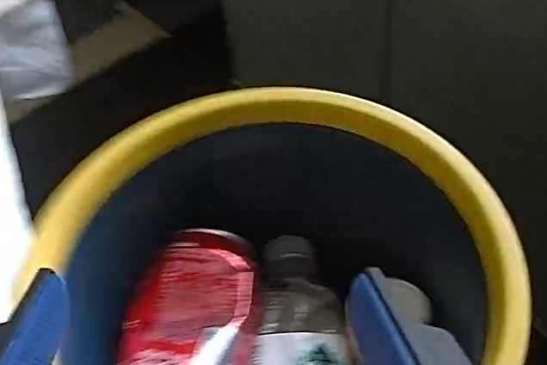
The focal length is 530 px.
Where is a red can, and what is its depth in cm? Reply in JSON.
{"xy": [187, 338], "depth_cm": 26.7}
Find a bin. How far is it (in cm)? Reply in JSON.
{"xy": [258, 163], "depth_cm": 30.7}
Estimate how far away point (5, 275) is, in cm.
22.0
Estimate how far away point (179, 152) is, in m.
0.298
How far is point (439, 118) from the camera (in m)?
0.662
